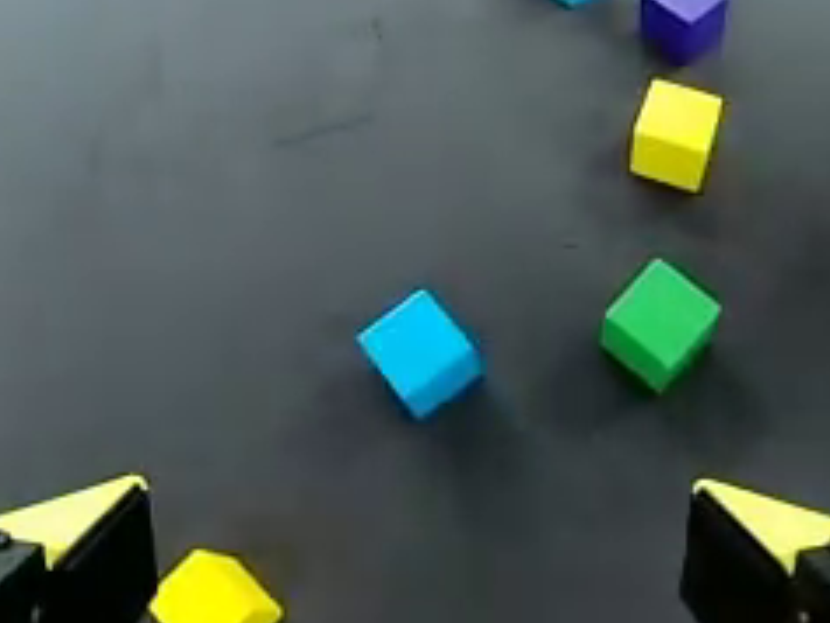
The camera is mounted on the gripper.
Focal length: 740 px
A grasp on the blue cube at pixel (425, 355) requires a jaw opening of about 3.2 centimeters.
